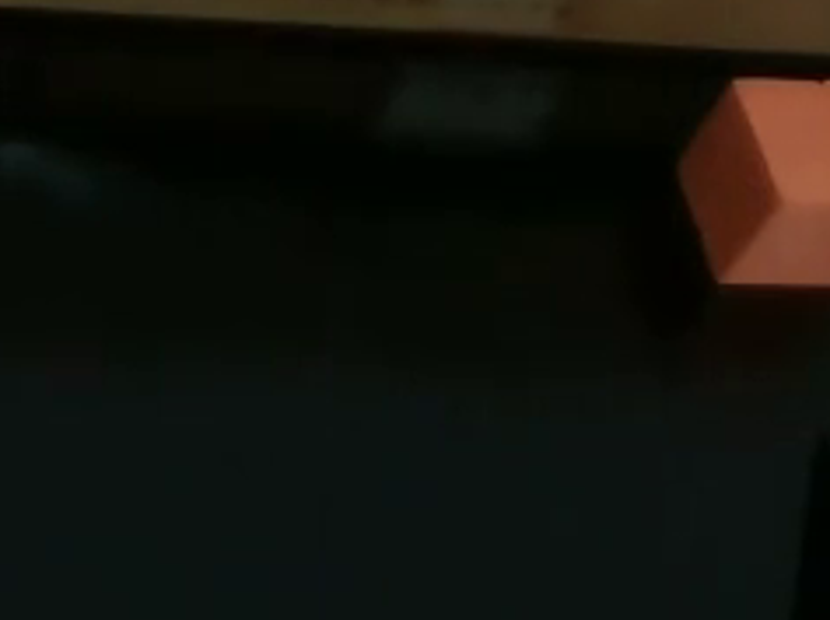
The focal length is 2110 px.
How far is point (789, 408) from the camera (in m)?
0.50
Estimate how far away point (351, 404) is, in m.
0.47
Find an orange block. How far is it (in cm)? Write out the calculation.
Pixel: (793, 176)
Edge pixels: (796, 82), (796, 285)
Span in the image = 285 - 82 = 203 px
Actual span ~ 5.0 cm
Depth = focal length * actual span / span in the image = 2110 * 5.0 / 203 = 52.0 cm
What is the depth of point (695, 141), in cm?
53.7
